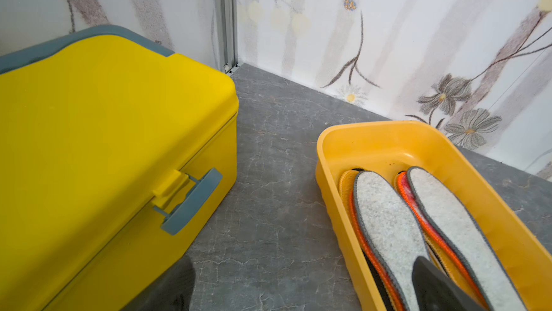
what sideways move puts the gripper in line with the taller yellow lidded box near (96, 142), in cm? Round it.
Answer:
left 13
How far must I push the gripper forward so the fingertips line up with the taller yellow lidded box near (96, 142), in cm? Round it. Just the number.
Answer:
5
